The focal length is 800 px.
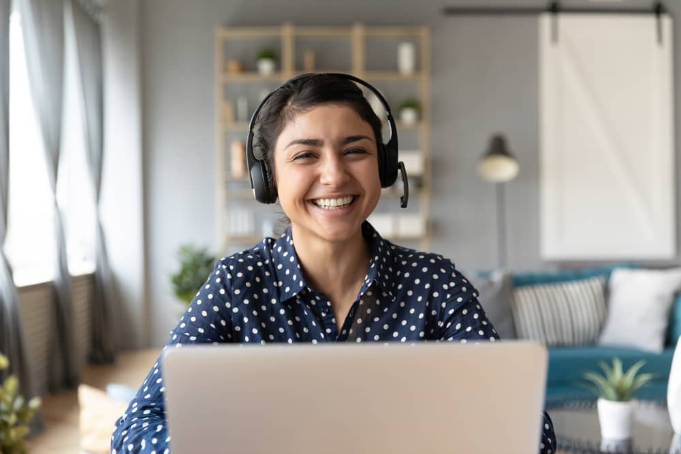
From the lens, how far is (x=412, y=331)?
4.30 ft

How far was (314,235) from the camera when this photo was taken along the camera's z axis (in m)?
1.37

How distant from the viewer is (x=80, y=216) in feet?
19.9

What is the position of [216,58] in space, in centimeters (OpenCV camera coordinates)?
(-98, -134, 639)

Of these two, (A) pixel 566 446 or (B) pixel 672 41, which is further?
(B) pixel 672 41

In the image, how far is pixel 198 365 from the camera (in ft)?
2.31

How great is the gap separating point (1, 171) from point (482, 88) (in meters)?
3.91

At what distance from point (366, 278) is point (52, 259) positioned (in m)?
4.53

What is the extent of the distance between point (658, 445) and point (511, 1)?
4656 mm

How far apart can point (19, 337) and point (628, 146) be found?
190 inches

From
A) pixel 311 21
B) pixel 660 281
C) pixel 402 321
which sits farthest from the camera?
pixel 311 21

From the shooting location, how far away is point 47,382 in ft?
16.0

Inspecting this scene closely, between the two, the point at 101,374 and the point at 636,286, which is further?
the point at 101,374

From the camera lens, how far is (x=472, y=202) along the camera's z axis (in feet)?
21.2

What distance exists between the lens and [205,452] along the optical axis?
2.37 feet

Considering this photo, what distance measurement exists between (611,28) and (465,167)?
1622 millimetres

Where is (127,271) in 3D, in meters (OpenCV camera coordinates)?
(-1.68, 0.35, 6.30)

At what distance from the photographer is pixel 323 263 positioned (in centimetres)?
138

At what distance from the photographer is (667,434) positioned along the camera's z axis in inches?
105

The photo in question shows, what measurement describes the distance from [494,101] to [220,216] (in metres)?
2.38

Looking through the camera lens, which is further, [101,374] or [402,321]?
[101,374]

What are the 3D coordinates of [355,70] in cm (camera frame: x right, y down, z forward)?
(12, -124, 634)

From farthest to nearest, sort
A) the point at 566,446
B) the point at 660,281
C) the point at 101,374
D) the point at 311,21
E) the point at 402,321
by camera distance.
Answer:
the point at 311,21 → the point at 101,374 → the point at 660,281 → the point at 566,446 → the point at 402,321
